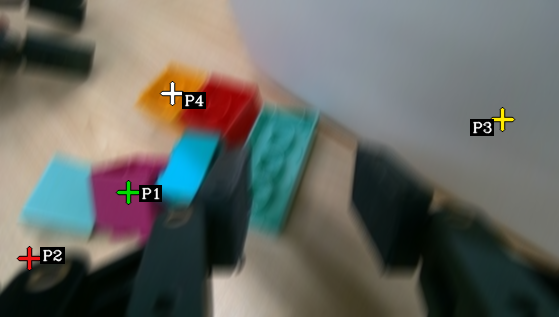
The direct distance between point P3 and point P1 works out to 13.9 centimeters.
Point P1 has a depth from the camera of 12.8 centimeters.
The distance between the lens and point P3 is 7.4 centimeters.
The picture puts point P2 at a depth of 14.8 centimeters.
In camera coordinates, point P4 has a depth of 17.1 centimeters.
